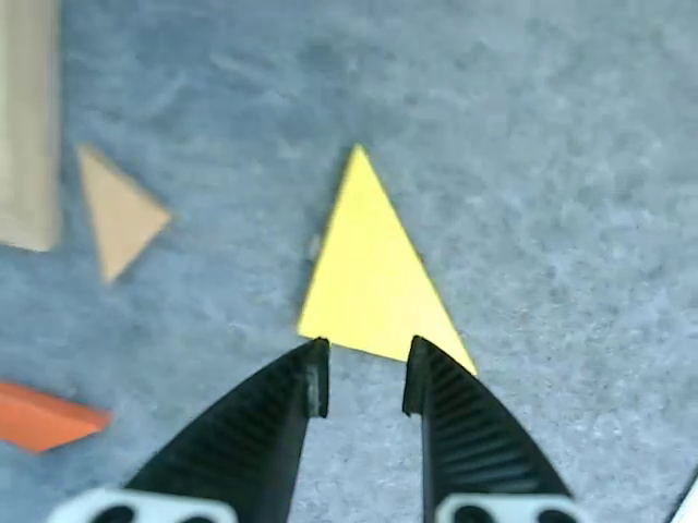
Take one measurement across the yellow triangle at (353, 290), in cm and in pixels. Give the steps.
Actual size: about 4.7 cm
Endpoints: (299, 318), (417, 258)
Size in pixels = sqrt((417 - 299)^2 + (318 - 258)^2) = 132 px
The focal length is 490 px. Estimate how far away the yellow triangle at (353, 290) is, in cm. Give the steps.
Depth = focal length * actual size / size in pixels = 490 * 4.7 / 132 = 17.4 cm
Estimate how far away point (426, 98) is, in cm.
15.2
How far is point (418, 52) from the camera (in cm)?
14.7
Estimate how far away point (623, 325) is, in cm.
18.1
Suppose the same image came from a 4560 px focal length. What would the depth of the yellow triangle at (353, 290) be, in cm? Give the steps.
Depth = focal length * actual size / size in pixels = 4560 * 4.7 / 132 = 162.4 cm
